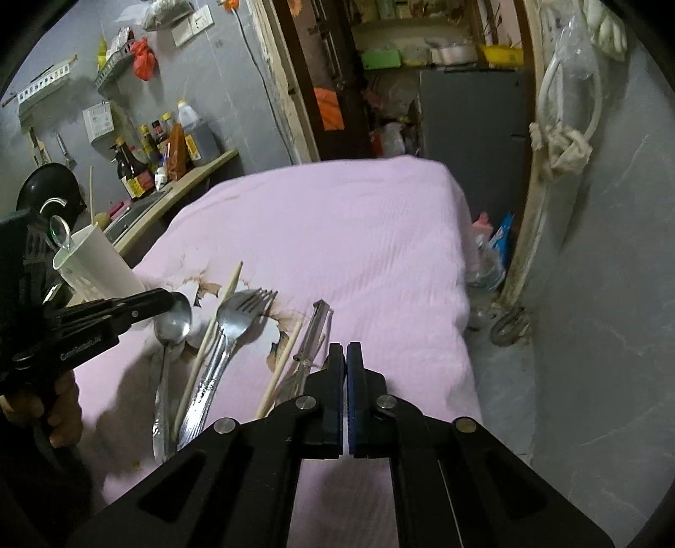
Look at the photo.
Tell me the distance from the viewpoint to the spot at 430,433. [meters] ~0.07 m
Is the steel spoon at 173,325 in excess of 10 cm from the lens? Yes
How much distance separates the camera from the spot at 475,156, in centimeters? ~86 cm
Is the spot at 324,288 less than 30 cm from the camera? Yes
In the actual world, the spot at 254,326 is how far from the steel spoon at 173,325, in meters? ~0.07 m
